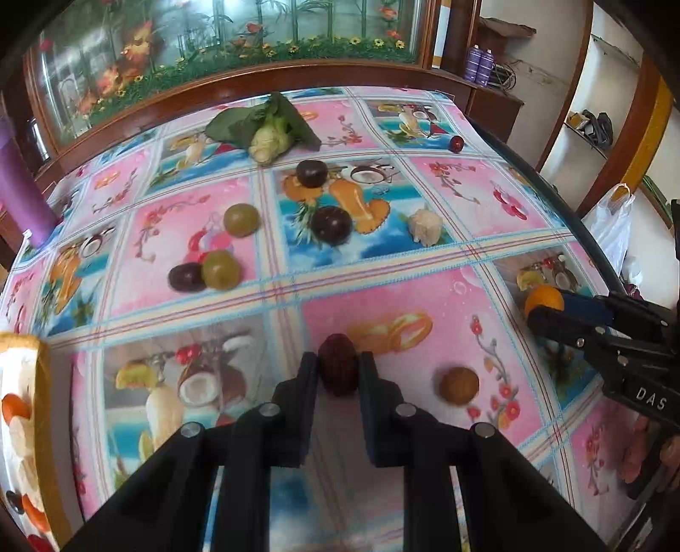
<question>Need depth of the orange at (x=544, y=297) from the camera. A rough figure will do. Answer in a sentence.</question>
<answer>The orange at (x=544, y=297) lies at roughly 12 cm from the camera.</answer>
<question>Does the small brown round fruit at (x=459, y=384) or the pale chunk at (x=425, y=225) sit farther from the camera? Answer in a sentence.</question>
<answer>Of the pair the small brown round fruit at (x=459, y=384) and the pale chunk at (x=425, y=225), the one farther out is the pale chunk.</answer>
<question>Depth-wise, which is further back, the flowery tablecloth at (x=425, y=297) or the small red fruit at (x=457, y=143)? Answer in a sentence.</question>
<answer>Between the flowery tablecloth at (x=425, y=297) and the small red fruit at (x=457, y=143), the more distant from the lens is the small red fruit.</answer>
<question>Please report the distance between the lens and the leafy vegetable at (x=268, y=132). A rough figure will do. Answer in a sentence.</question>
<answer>Along the camera's viewing axis, the leafy vegetable at (x=268, y=132) is 21 cm out.</answer>
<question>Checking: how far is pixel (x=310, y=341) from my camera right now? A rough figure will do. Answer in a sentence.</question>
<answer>From the look of it, pixel (x=310, y=341) is 14 cm from the camera.</answer>
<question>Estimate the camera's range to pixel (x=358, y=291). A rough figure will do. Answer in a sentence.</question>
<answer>The distance between the camera and pixel (x=358, y=291) comes out to 16 cm.</answer>
